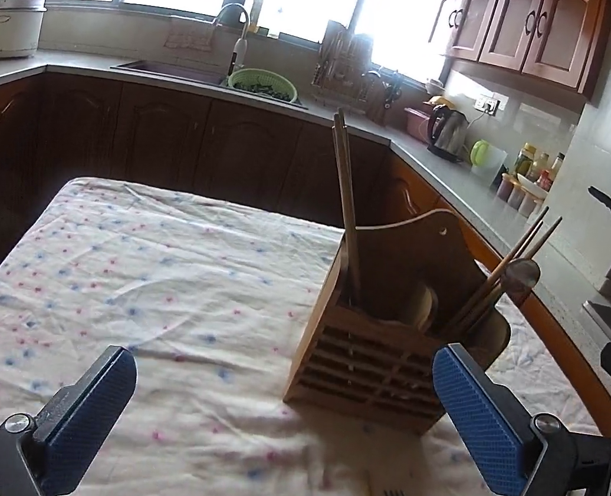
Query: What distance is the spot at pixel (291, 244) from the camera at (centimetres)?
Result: 52.1 cm
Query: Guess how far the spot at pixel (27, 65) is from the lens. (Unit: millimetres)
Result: 945 mm
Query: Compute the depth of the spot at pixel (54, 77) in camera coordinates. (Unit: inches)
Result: 40.8 in
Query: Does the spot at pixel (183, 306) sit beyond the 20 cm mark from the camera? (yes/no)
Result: yes
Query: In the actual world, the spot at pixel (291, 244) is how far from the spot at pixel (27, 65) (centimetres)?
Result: 130.2 cm
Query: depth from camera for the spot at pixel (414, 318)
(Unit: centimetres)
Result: 26.0 cm
